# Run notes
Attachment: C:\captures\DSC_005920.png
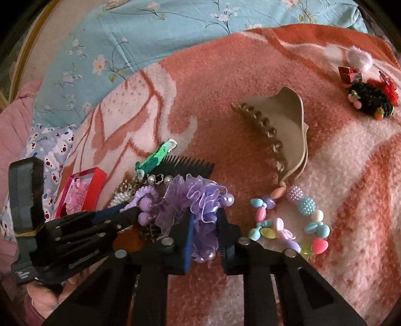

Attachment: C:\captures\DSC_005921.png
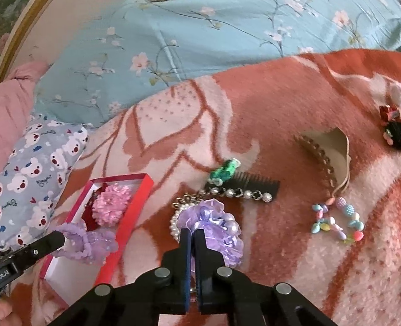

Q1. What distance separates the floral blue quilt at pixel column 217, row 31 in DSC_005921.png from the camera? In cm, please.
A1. 39.9 cm

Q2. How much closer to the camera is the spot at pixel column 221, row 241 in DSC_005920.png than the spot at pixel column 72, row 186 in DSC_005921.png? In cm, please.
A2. 43.3 cm

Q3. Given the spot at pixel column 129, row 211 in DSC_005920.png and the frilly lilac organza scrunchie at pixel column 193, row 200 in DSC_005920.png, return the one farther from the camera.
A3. the spot at pixel column 129, row 211 in DSC_005920.png

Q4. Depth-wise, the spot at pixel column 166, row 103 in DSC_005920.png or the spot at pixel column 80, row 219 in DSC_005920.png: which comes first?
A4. the spot at pixel column 80, row 219 in DSC_005920.png

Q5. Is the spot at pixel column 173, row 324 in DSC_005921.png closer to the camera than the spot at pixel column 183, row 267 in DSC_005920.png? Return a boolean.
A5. false

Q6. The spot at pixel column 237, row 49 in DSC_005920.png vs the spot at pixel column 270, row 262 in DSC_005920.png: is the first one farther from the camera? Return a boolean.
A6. true

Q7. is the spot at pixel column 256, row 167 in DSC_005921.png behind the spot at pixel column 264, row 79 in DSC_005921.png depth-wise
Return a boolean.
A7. false

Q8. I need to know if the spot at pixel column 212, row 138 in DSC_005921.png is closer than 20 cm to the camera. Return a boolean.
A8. false

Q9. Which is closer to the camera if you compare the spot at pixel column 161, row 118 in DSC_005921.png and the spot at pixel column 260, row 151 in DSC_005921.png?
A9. the spot at pixel column 260, row 151 in DSC_005921.png

